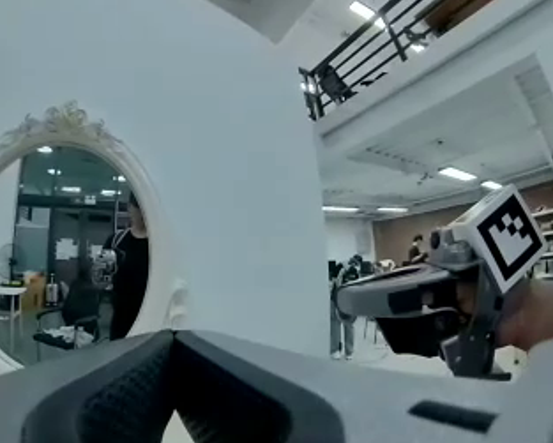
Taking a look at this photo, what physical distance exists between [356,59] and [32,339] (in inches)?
169.53

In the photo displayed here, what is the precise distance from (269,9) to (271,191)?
16.717ft

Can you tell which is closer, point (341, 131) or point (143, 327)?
point (143, 327)

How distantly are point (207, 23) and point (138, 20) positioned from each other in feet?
0.88

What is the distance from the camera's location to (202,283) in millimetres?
671

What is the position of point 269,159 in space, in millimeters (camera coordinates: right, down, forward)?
(-17, -199, 873)

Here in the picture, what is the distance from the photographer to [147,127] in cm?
63.6

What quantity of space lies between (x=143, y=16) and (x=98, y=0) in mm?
177

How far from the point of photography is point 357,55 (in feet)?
11.35

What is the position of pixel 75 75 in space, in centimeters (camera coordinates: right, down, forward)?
(-52.2, -41.9, 52.5)

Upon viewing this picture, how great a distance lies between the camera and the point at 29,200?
0.43m

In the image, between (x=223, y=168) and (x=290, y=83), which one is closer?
(x=223, y=168)

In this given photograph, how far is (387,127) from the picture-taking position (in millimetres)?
2796

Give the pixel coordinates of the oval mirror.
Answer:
[53, 242]

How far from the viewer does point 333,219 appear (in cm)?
601.4

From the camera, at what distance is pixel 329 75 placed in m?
3.63

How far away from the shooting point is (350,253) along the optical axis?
20.150ft

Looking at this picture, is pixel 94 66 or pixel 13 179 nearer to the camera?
pixel 13 179
